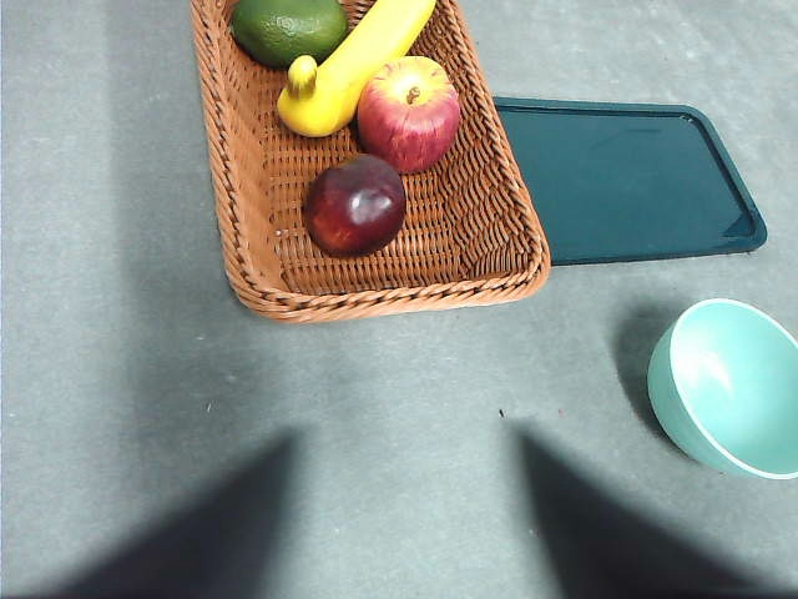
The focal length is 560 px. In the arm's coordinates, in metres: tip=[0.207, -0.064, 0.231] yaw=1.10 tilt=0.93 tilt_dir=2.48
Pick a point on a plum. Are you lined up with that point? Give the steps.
Plum: pixel (354, 205)
Spot straight below the gripper: (312, 560)
Gap right in the picture ≈ 0.001 m
Gap up in the picture ≈ 0.179 m
Picture right, in the arm's axes = (cos(yaw), sin(yaw)) = (cos(1.10), sin(1.10)) = (0.454, 0.891)
Picture up, in the arm's axes = (-sin(yaw), cos(yaw)) = (-0.891, 0.454)
Move = gap right · picture right + gap up · picture up = 0.001 · (0.454, 0.891) + 0.179 · (-0.891, 0.454) = (-0.159, 0.082) m
Goal = tip + move = (0.207, -0.064) + (-0.159, 0.082) = (0.048, 0.018) m
Distance to move = √((-0.159)² + 0.082²) = 0.179 m
Lined up (within 0.02 m)? 0.179 ≥ 0.02, so no
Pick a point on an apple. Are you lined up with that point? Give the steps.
Apple: pixel (409, 112)
Spot straight below the gripper: (312, 560)
Gap right in the picture ≈ 0.031 m
Gap up in the picture ≈ 0.250 m
Picture right, in the arm's axes = (cos(yaw), sin(yaw)) = (cos(1.10), sin(1.10)) = (0.454, 0.891)
Picture up, in the arm's axes = (-sin(yaw), cos(yaw)) = (-0.891, 0.454)
Move = gap right · picture right + gap up · picture up = 0.031 · (0.454, 0.891) + 0.250 · (-0.891, 0.454) = (-0.209, 0.141) m
Goal = tip + move = (0.207, -0.064) + (-0.209, 0.141) = (-0.002, 0.077) m
Distance to move = √((-0.209)² + 0.141²) = 0.252 m
Lined up (within 0.02 m)? 0.252 ≥ 0.02, so no
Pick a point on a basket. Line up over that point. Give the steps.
Basket: pixel (248, 238)
Spot straight below the gripper: (312, 560)
Gap right in the picture ≈ -0.054 m
Gap up in the picture ≈ 0.151 m
Picture right, in the arm's axes = (cos(yaw), sin(yaw)) = (cos(1.10), sin(1.10)) = (0.454, 0.891)
Picture up, in the arm's axes = (-sin(yaw), cos(yaw)) = (-0.891, 0.454)
Move = gap right · picture right + gap up · picture up = -0.054 · (0.454, 0.891) + 0.151 · (-0.891, 0.454) = (-0.159, 0.020) m
Goal = tip + move = (0.207, -0.064) + (-0.159, 0.020) = (0.048, -0.044) m
Distance to move = √((-0.159)² + 0.020²) = 0.160 m
Already lined up (within 0.02 m)? 0.160 ≥ 0.02, so no
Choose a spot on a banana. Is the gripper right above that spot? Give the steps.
Banana: pixel (352, 63)
Spot straight below the gripper: (312, 560)
Gap right in the picture ≈ -0.006 m, after correcting for the viewing angle (in raw pixels, the point is right of the landing spot)
Gap up in the picture ≈ 0.301 m
Picture right, in the arm's axes = (cos(yaw), sin(yaw)) = (cos(1.10), sin(1.10)) = (0.454, 0.891)
Picture up, in the arm's axes = (-sin(yaw), cos(yaw)) = (-0.891, 0.454)
Move = gap right · picture right + gap up · picture up = -0.006 · (0.454, 0.891) + 0.301 · (-0.891, 0.454) = (-0.271, 0.131) m
Goal = tip + move = (0.207, -0.064) + (-0.271, 0.131) = (-0.064, 0.067) m
Distance to move = √((-0.271)² + 0.131²) = 0.301 m
Lined up (within 0.02 m)? 0.301 ≥ 0.02, so no
